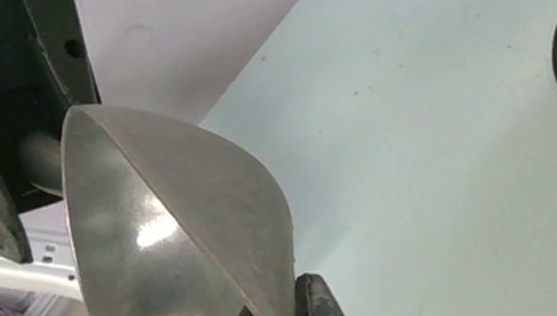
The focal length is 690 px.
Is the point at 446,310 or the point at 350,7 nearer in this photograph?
the point at 446,310

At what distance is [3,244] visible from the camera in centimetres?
24.4

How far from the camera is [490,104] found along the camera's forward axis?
637 mm

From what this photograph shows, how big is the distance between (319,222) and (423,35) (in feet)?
0.74

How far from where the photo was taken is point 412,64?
0.72 metres

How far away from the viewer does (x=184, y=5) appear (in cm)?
86.8

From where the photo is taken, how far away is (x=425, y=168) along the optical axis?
649mm

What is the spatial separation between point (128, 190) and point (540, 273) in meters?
0.43

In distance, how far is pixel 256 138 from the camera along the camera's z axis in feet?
2.67

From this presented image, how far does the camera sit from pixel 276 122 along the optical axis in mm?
805

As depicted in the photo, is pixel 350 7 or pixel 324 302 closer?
pixel 324 302

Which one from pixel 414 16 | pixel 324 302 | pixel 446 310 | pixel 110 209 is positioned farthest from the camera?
pixel 414 16

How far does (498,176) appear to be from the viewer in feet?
1.96

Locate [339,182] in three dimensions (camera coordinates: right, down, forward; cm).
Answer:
(6.3, 2.6, 70.5)

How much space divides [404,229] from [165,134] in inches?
19.78

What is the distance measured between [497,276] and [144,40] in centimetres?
52.1

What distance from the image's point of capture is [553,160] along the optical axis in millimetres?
574

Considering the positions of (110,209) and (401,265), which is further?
(401,265)

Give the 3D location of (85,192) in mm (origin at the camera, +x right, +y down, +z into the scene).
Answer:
(-56, 10, 200)

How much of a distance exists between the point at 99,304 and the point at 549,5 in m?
0.58

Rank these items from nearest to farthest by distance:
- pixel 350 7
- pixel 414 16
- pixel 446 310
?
pixel 446 310
pixel 414 16
pixel 350 7

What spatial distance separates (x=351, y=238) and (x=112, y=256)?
48.5cm

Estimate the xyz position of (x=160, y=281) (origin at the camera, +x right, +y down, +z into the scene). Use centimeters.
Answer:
(-3.2, 3.4, 18.8)
